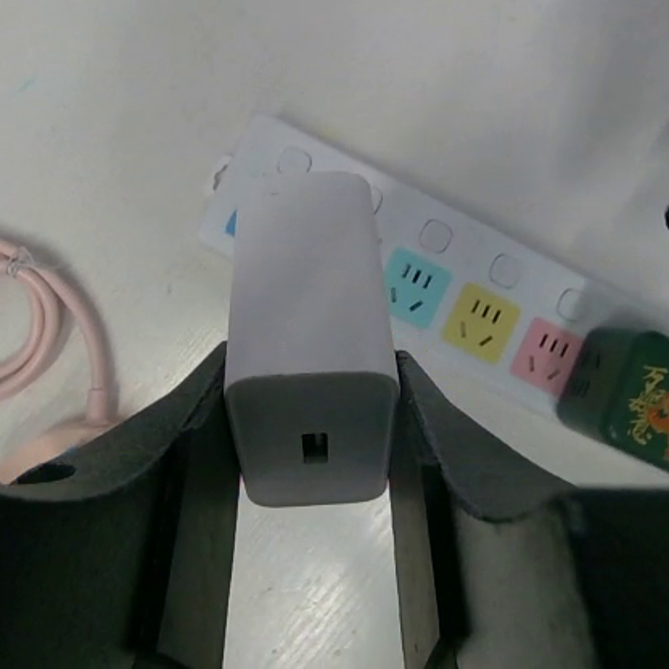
To push the green adapter aside, should the gripper travel along the right or left part of the frame?
right
Would denying that the green adapter is to the right of the white charger be a mistake?
yes
For the white charger and the green adapter to be equally far from the camera by moving only the white charger, should the white charger go away from the camera or toward the camera?
away from the camera
